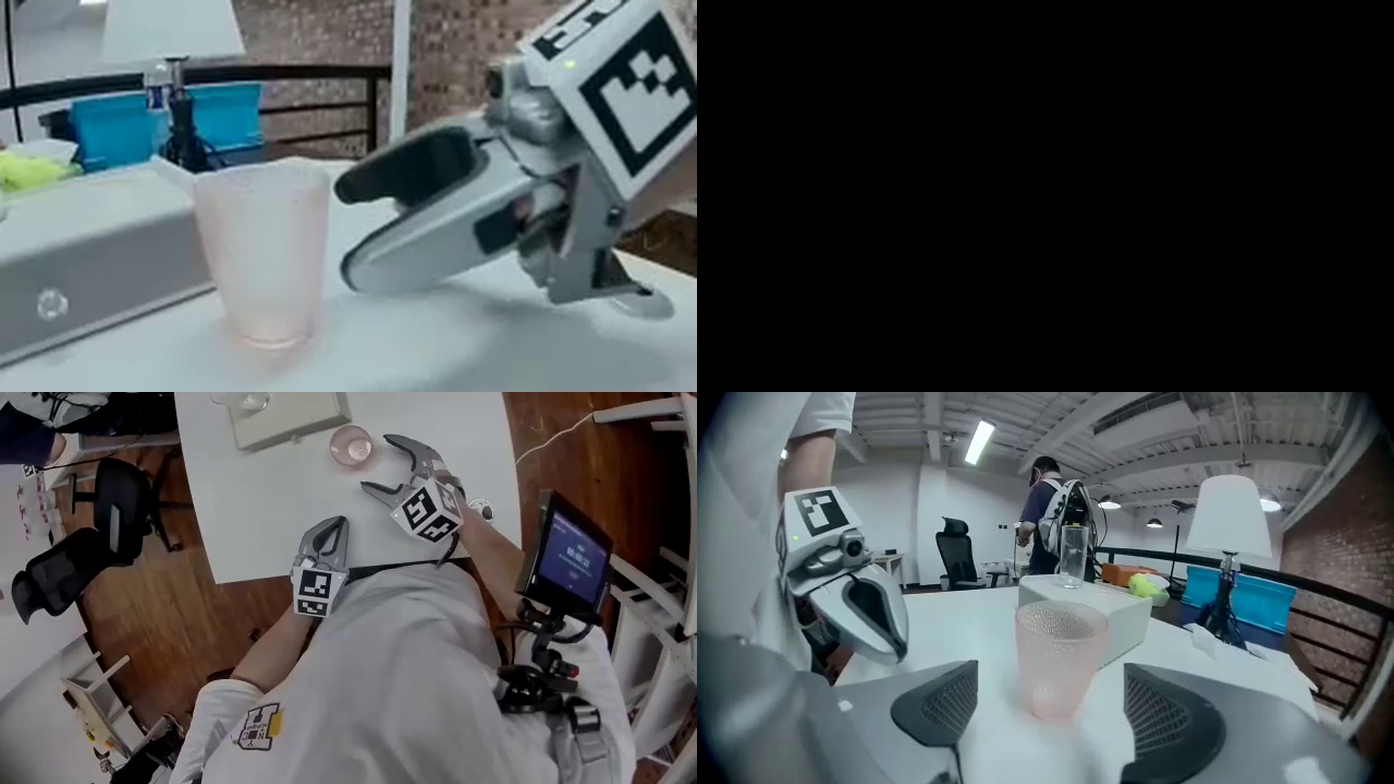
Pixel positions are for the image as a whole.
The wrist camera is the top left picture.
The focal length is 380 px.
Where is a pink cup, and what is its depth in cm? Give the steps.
Position in the image: (269, 254)
Endpoints: (209, 266), (323, 248)
Size in the image = √((323 - 209)² + (266 - 248)²) = 115 px
Real size ≈ 6.4 cm
Distance = focal length × real size / size in the image = 380 × 6.4 / 115 = 21.1 cm
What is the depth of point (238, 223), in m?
0.183
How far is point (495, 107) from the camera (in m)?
0.199
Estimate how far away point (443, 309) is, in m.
0.265
